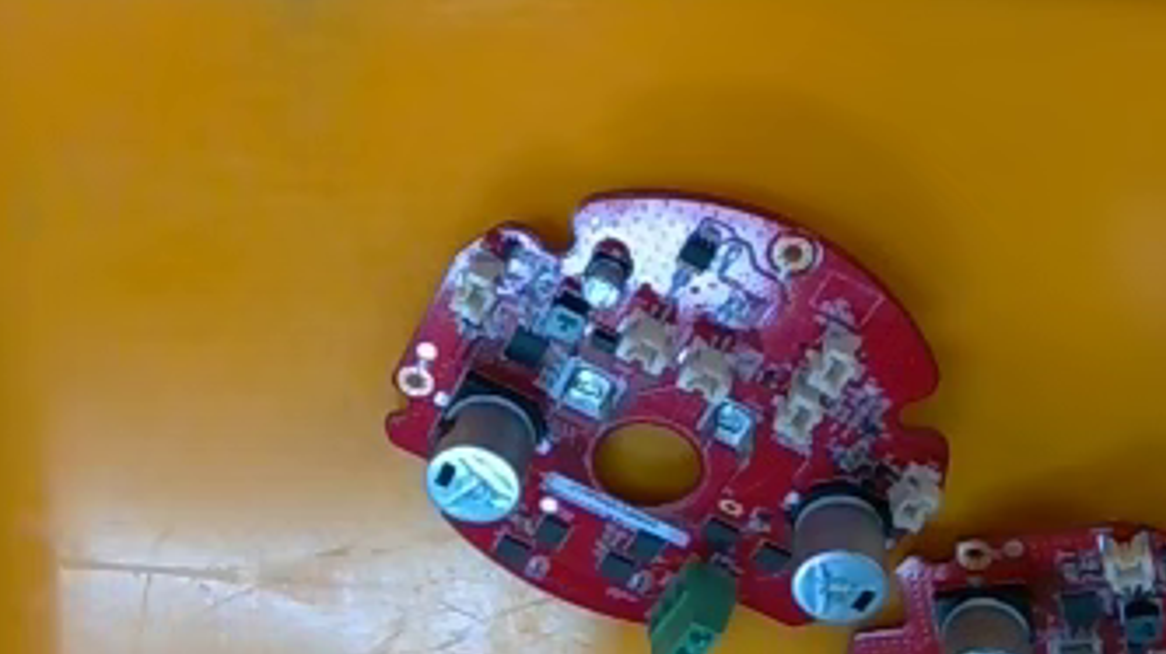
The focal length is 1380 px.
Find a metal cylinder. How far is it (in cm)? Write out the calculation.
Position in the image: (481, 456)
Edge pixels: (464, 522), (495, 397)
Size in pixels = √((495 − 464)² + (522 − 397)²) = 129 px
True size ≈ 2.1 cm
Depth = focal length × true size ÷ size in pixels = 1380 × 2.1 ÷ 129 = 22.5 cm
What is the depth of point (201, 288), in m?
0.236
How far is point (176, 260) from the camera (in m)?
0.234
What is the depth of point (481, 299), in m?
0.217
